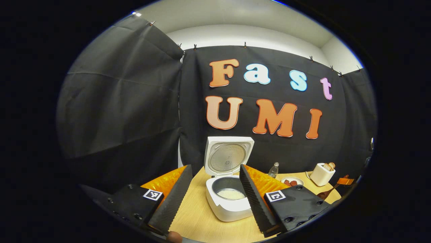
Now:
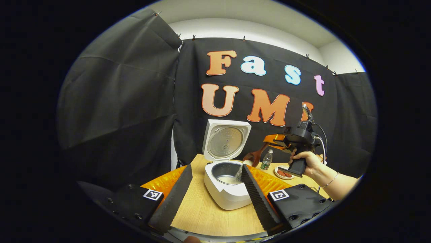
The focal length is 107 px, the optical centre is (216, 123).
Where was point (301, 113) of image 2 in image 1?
[310, 121]
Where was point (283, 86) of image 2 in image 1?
[289, 94]
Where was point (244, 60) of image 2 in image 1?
[247, 69]
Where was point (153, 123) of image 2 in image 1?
[158, 136]
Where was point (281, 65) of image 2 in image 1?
[286, 71]
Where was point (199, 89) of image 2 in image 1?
[203, 101]
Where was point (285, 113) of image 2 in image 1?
[292, 123]
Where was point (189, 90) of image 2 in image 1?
[194, 103]
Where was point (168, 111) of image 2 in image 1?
[173, 124]
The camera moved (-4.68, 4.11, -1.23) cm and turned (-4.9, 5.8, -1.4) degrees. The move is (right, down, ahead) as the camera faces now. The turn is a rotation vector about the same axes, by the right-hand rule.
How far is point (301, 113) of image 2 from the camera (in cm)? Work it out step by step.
In image 1: (310, 121)
Lens distortion: too large to triangulate
Depth by eye ≈ 76.1 cm
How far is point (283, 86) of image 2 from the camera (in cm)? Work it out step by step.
In image 1: (289, 94)
Lens distortion: too large to triangulate
Depth by eye ≈ 73.8 cm
